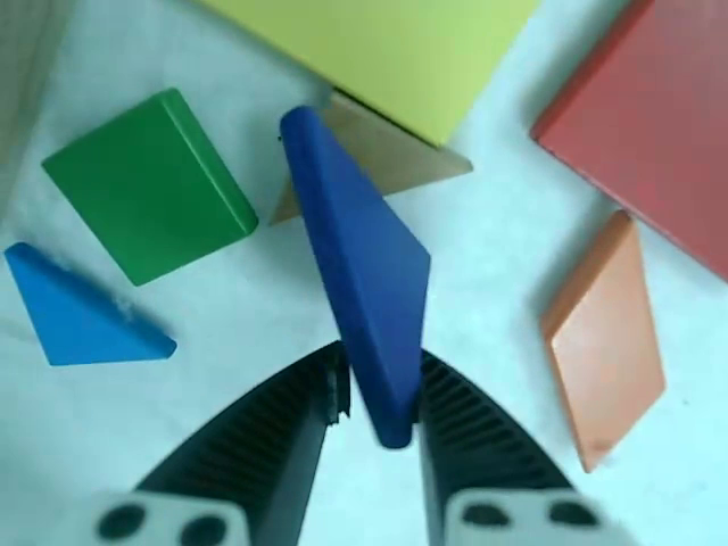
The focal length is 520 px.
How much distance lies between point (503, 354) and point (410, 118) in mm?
70

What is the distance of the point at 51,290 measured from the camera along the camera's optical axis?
0.130 meters

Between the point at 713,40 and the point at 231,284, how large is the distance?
119 mm

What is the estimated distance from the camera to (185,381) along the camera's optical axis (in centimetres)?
15.2

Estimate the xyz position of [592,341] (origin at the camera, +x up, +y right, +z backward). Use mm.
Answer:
(-19, 58, -127)

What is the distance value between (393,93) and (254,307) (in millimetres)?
67

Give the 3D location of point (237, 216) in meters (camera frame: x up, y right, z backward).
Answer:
(0.011, -0.028, -0.119)

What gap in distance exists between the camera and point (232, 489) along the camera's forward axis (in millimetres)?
82

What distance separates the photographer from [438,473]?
0.273 ft

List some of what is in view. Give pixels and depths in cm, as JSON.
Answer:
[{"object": "light blue triangle", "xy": [80, 320], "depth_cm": 13.3}, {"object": "green square", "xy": [149, 188], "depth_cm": 11.6}, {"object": "yellow triangle", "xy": [387, 47], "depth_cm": 10.4}, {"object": "orange parallelogram", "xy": [603, 334], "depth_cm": 12.7}]

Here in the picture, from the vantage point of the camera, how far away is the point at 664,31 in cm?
9.9

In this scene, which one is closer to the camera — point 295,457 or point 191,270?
point 295,457

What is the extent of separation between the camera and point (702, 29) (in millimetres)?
98

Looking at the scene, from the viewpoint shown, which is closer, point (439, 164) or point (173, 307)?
point (439, 164)

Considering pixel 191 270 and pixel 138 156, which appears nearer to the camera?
pixel 138 156

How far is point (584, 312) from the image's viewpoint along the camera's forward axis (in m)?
0.124

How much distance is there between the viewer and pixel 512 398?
0.149m
